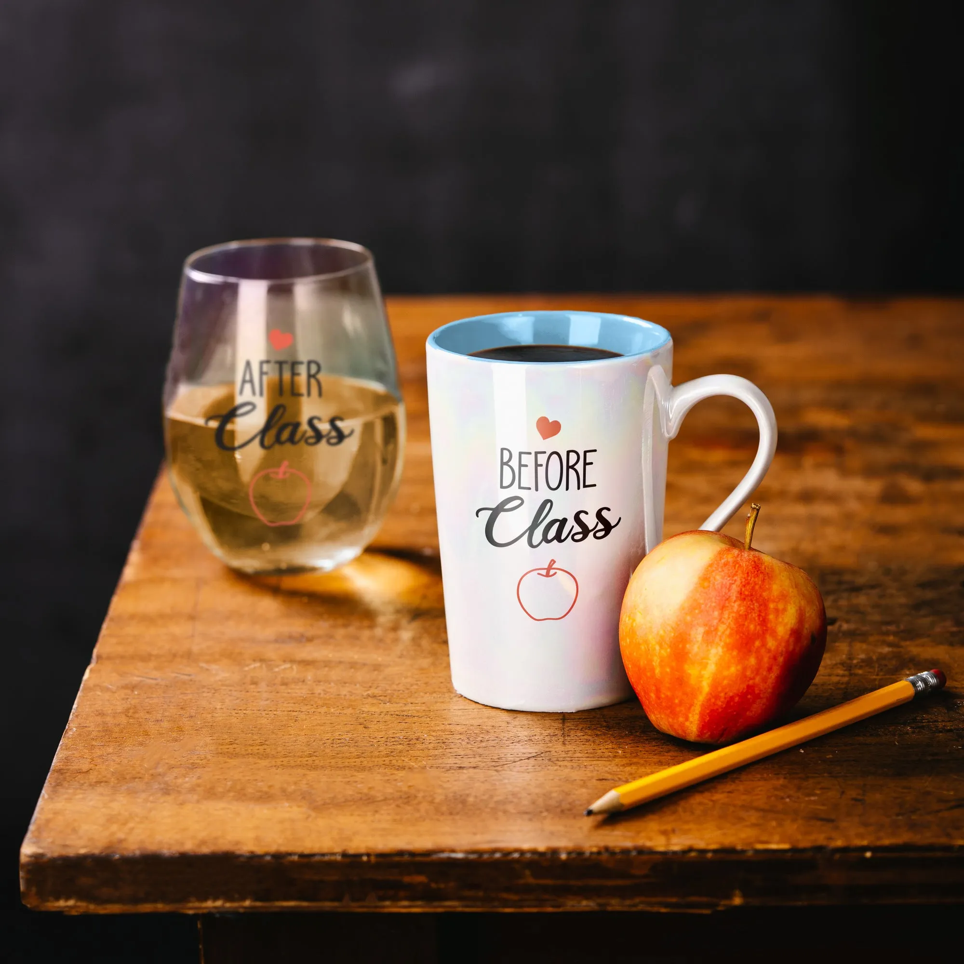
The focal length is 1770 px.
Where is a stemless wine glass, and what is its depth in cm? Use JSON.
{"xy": [282, 403], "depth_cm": 71.7}
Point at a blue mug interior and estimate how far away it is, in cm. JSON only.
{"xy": [549, 332], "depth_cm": 65.5}
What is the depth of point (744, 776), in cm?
59.1
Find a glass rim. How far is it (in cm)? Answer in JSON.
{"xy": [276, 243], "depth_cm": 77.3}
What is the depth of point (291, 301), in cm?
70.9
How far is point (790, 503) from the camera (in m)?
0.834
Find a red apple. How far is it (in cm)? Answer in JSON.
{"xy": [719, 636], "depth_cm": 58.2}
